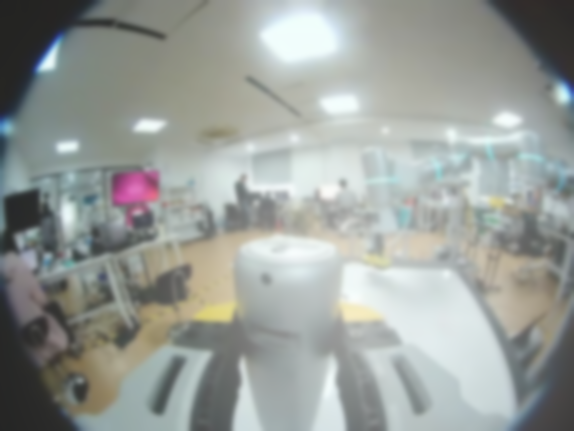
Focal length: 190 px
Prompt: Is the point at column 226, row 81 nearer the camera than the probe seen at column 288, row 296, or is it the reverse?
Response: the probe seen at column 288, row 296

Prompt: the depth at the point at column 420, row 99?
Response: 214 cm

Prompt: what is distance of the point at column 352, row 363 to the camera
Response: 5 cm

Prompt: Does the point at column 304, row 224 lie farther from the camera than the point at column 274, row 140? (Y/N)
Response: N

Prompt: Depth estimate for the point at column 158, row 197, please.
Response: 181 cm

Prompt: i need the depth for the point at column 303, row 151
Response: 513 cm

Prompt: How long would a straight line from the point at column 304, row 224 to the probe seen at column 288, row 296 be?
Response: 385 cm

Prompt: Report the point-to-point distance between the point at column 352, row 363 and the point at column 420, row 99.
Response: 367 cm

